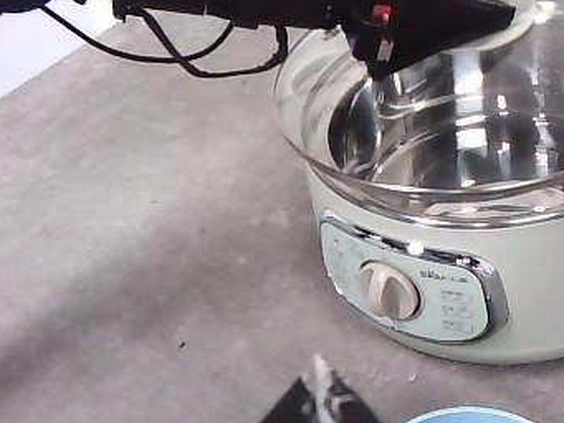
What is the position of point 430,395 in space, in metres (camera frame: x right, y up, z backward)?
(0.093, -0.116, -0.459)

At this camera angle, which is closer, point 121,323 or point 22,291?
point 121,323

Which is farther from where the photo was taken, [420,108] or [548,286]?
[420,108]

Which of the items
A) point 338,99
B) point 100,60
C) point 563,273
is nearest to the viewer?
point 563,273

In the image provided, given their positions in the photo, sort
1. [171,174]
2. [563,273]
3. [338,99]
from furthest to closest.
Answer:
1. [171,174]
2. [338,99]
3. [563,273]

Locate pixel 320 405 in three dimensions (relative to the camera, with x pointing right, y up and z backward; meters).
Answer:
(0.006, -0.030, -0.113)

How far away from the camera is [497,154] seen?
50.9 cm

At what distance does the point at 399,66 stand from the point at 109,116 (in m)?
0.47

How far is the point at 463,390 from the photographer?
0.46 m

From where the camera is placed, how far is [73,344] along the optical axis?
0.57m

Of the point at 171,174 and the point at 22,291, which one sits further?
the point at 171,174

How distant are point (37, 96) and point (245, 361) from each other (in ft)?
1.69

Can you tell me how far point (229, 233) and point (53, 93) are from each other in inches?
14.89

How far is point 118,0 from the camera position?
0.37m

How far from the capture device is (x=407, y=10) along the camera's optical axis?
0.39 metres

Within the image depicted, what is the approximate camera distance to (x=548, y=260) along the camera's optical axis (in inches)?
14.80

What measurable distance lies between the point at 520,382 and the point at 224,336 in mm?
211

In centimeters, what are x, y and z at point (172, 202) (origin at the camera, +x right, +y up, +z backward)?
(-9.8, 0.8, -67.8)

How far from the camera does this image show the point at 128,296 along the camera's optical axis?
59.9 centimetres

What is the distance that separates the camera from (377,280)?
414mm

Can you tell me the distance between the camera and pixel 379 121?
51.9cm

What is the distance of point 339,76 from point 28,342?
0.32 metres

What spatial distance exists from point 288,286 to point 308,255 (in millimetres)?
34
